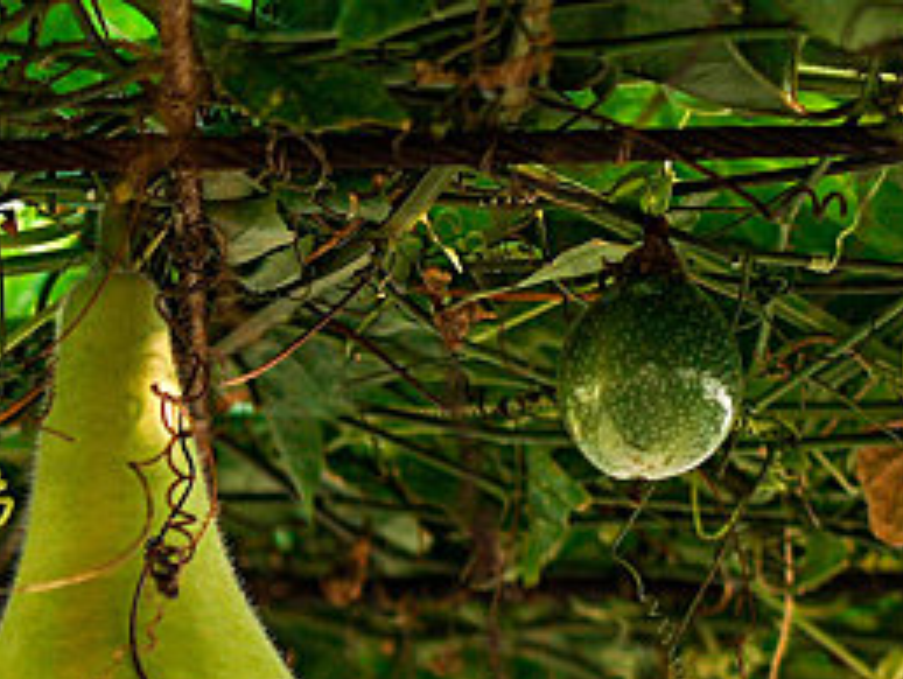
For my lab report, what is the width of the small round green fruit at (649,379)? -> 58 mm.
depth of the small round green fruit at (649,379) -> 855 mm.
